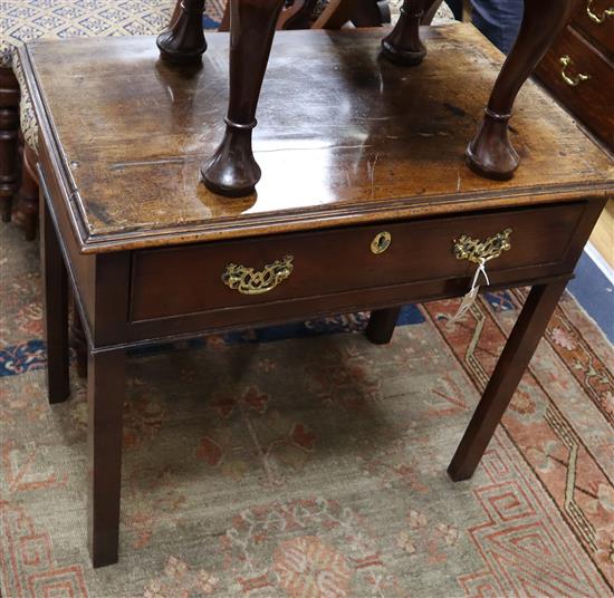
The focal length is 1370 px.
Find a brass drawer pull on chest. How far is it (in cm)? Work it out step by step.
Location: (257, 278)
Endpoints: (223, 282), (293, 269)
Apparent span = √((293 - 223)² + (282 - 269)²) = 71 px
Actual span ≈ 9.1 cm
Distance from the camera = focal length × actual span / apparent span = 1370 × 9.1 / 71 = 175.6 cm
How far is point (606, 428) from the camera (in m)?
2.469
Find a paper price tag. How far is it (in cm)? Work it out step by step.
Location: (470, 293)
Endpoints: (454, 322), (485, 261)
Apparent span = √((485 - 454)² + (322 - 261)²) = 68 px
Actual span ≈ 9.6 cm
Distance from the camera = focal length × actual span / apparent span = 1370 × 9.6 / 68 = 193.4 cm
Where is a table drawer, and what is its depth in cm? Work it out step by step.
Location: (338, 260)
Endpoints: (134, 287), (573, 230)
Apparent span = √((573 - 134)² + (287 - 230)²) = 443 px
Actual span ≈ 58.0 cm
Distance from the camera = focal length × actual span / apparent span = 1370 × 58.0 / 443 = 179.4 cm
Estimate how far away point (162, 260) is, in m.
1.697
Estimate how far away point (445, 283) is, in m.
1.931
